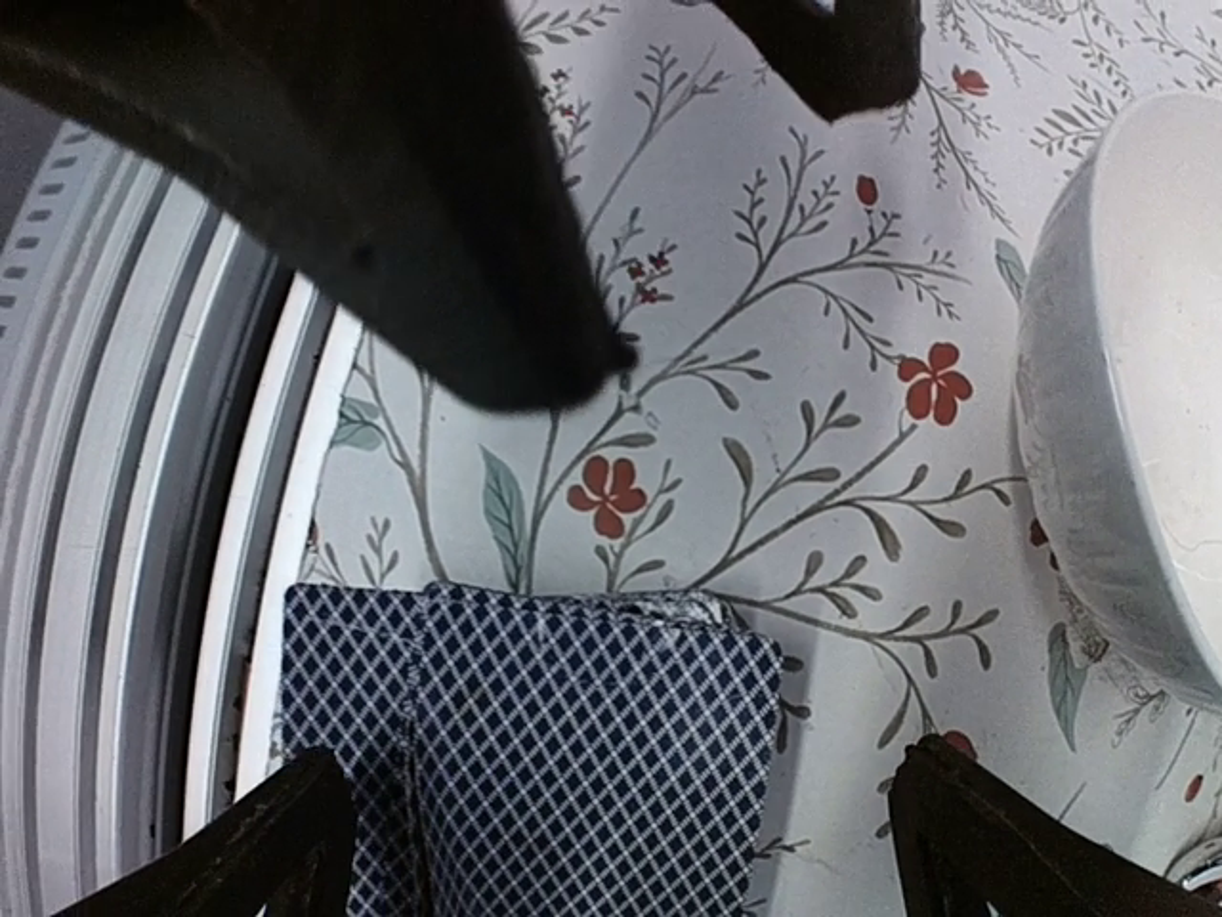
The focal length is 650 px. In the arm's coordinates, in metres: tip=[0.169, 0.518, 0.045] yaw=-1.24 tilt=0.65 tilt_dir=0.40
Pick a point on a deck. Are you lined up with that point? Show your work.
Deck: at (573, 746)
Spot straight below the gripper: (625, 776)
Error right in the picture ≈ -0.008 m
Error up in the picture ≈ 0.006 m
Picture right, in the arm's axes = (cos(yaw), sin(yaw)) = (cos(-1.24), sin(-1.24)) = (0.325, -0.946)
Picture up, in the arm's axes = (-sin(yaw), cos(yaw)) = (0.946, 0.325)
Move = error right × picture right + error up × picture up = -0.008 × (0.325, -0.946) + 0.006 × (0.946, 0.325) = (0.003, 0.010) m
Target = tip + move = (0.169, 0.518) + (0.003, 0.010) = (0.172, 0.528) m
Length of the move = √(0.003² + 0.010²) = 0.010 m
Lined up (within 0.02 m)? 0.010 < 0.02, so yes
